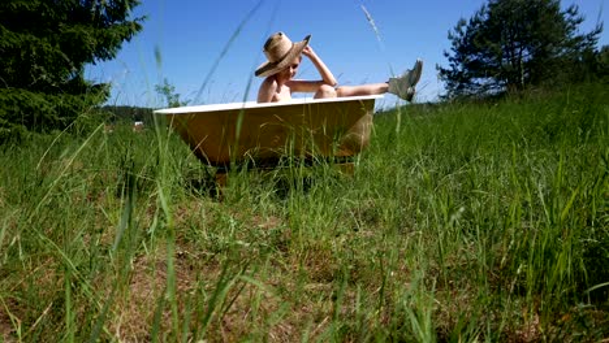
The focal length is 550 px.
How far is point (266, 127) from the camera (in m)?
3.295
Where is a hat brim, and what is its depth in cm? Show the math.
Location: (284, 61)
Endpoints: (257, 76), (310, 38)
Apparent size = √((310 - 257)² + (76 - 38)²) = 65 px
Real size ≈ 44.9 cm
Distance from the camera = focal length × real size / apparent size = 550 × 44.9 / 65 = 379.9 cm
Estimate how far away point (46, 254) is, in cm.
210.7
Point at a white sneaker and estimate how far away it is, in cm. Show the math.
Location: (406, 82)
Endpoints: (397, 95), (422, 61)
Apparent size = √((422 - 397)² + (95 - 61)²) = 42 px
Real size ≈ 28.6 cm
Distance from the camera = focal length × real size / apparent size = 550 × 28.6 / 42 = 374.5 cm
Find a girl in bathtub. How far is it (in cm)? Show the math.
Location: (327, 85)
Endpoints: (258, 68), (414, 87)
Apparent size = √((414 - 258)² + (87 - 68)²) = 157 px
Real size ≈ 108.6 cm
Distance from the camera = focal length × real size / apparent size = 550 × 108.6 / 157 = 380.4 cm
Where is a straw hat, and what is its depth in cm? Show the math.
Location: (280, 53)
Endpoints: (255, 74), (310, 35)
Apparent size = √((310 - 255)² + (74 - 35)²) = 67 px
Real size ≈ 46.1 cm
Distance from the camera = focal length × real size / apparent size = 550 × 46.1 / 67 = 378.4 cm
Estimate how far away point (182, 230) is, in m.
2.562
